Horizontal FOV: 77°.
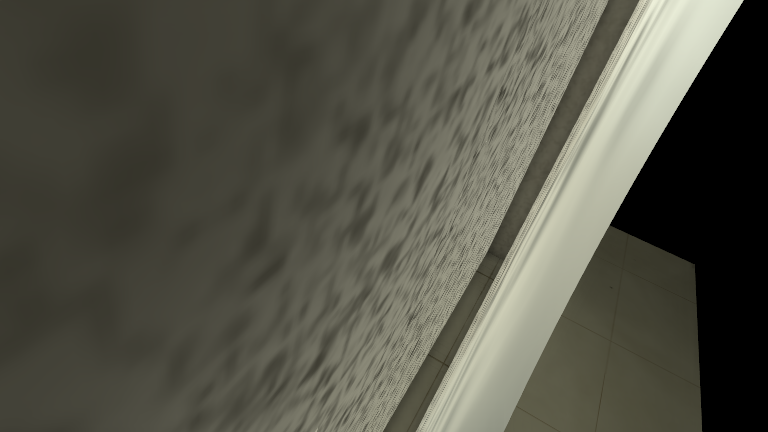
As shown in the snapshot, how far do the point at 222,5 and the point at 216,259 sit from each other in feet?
0.317

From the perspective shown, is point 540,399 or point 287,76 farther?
point 540,399

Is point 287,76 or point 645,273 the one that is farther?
point 645,273

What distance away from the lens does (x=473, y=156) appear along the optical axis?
64.7 cm

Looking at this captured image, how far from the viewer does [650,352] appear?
2.286m

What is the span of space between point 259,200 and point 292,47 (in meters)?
0.063

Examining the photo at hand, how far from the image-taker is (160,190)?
0.143 m

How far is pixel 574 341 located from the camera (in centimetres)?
223.2

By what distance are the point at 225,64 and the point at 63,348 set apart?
9.5cm

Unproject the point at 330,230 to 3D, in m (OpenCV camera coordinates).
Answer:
(-0.032, 0.009, 0.288)

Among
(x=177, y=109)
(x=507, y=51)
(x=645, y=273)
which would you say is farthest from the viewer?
(x=645, y=273)

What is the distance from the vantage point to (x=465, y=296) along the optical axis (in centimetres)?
230.3

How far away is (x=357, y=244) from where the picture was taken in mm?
352

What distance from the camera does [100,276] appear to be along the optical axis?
0.452 feet

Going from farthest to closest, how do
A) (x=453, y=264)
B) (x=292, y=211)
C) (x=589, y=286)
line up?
(x=589, y=286), (x=453, y=264), (x=292, y=211)

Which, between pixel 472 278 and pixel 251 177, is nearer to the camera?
pixel 251 177

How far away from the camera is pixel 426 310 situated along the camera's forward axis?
1061mm

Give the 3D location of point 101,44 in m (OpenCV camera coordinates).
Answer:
(-0.062, -0.038, 0.106)

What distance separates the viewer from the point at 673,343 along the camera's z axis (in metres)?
2.370

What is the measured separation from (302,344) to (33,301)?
0.777 feet

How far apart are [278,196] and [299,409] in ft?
0.935

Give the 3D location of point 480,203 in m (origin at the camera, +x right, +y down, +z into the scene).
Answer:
(0.207, -0.027, 1.031)

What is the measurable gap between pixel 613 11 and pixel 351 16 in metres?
1.977
